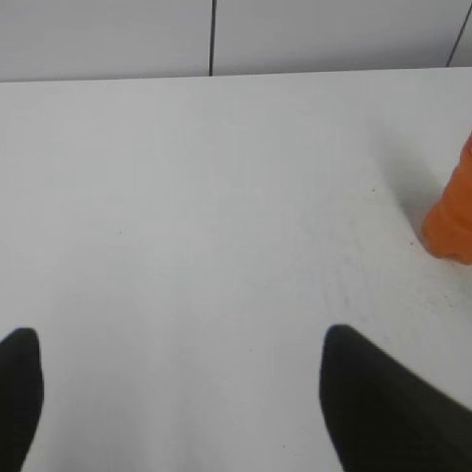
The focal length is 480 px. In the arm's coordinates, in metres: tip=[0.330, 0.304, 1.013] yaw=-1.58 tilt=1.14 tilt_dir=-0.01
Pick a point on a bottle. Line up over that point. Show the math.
Bottle: at (455, 225)
Where the gripper would land: below the image
Error right in the image ≈ 0.246 m
Error up in the image ≈ 0.239 m
Image right, in the arm's axes = (cos(yaw), sin(yaw)) = (cos(-1.58), sin(-1.58)) = (-0.009, -1.000)
Image up, in the arm's axes = (-sin(yaw), cos(yaw)) = (1.000, -0.009)
Move = error right * image right + error up * image up = 0.246 * (-0.009, -1.000) + 0.239 * (1.000, -0.009) = (0.237, -0.248) m
Target = tip + move = (0.330, 0.304) + (0.237, -0.248) = (0.567, 0.056) m
Distance to move = sqrt(0.237^2 + (-0.248)^2) = 0.343 m
Already lined up (within 0.02 m)? 0.343 >= 0.02, so no
